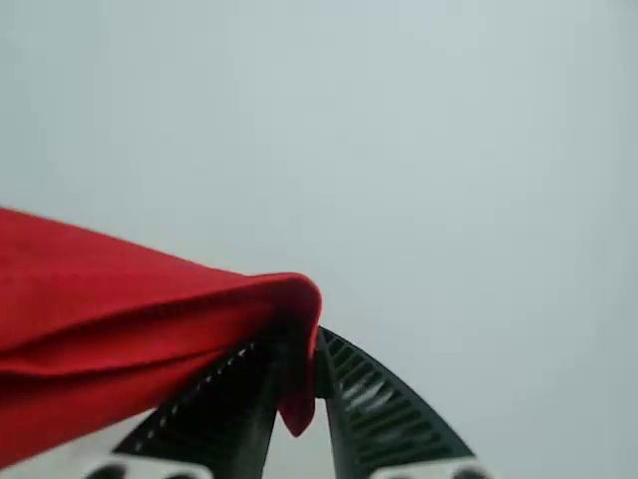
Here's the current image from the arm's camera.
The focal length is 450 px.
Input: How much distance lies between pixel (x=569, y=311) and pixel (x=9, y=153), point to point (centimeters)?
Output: 43.8 centimeters
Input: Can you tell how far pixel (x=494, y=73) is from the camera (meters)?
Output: 0.356 meters
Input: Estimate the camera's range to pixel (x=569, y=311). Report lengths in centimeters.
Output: 37.4 centimeters
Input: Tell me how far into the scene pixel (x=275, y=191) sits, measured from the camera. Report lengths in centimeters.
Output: 32.9 centimeters
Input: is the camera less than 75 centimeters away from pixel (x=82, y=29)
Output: yep
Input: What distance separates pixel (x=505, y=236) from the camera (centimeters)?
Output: 36.4 centimeters
